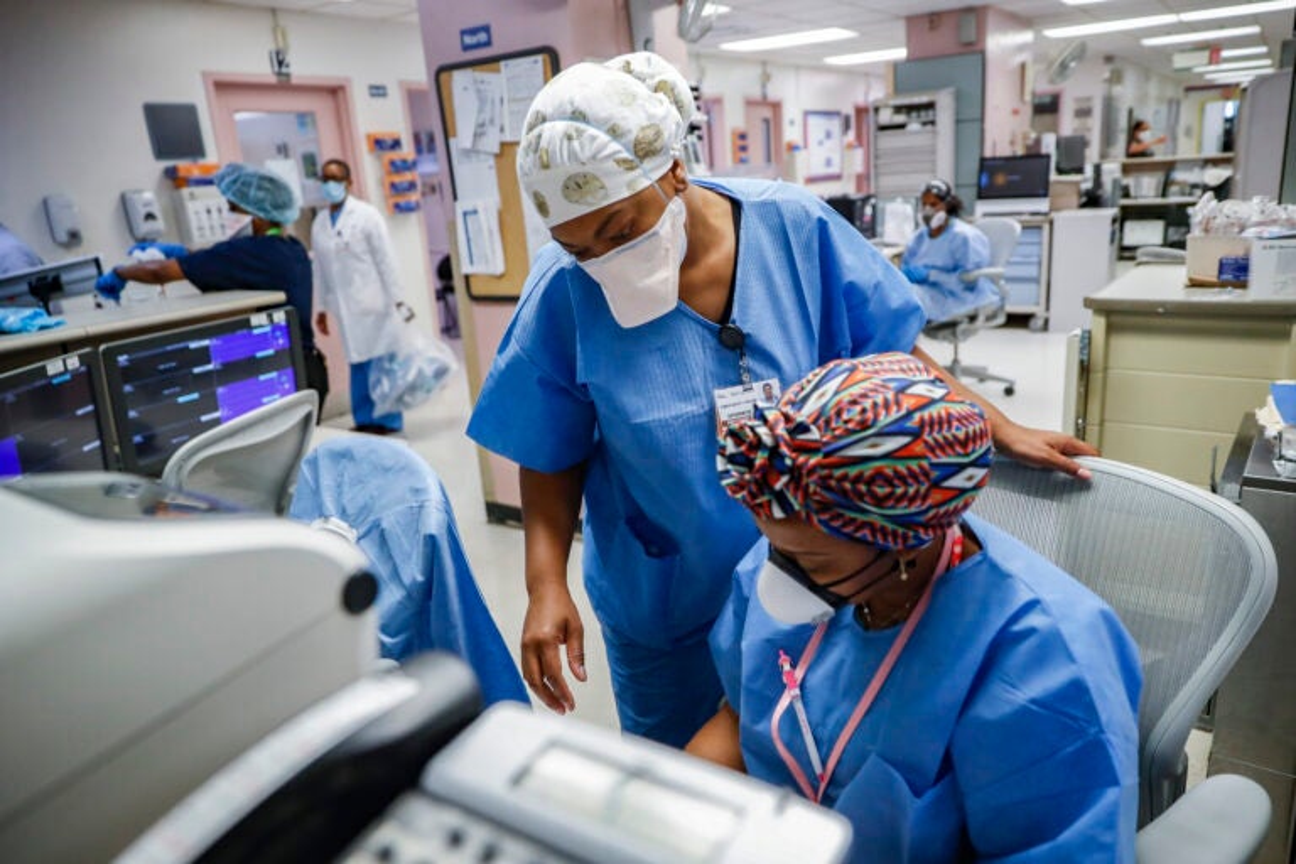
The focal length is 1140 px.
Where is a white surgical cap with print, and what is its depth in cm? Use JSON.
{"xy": [601, 134], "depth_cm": 137.2}
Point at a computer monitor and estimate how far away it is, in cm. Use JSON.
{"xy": [198, 382], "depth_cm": 262.8}
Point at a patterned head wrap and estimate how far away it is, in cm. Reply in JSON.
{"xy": [863, 454], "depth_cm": 107.7}
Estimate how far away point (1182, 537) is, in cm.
133.4
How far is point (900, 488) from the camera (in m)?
1.077
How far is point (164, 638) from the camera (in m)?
0.715
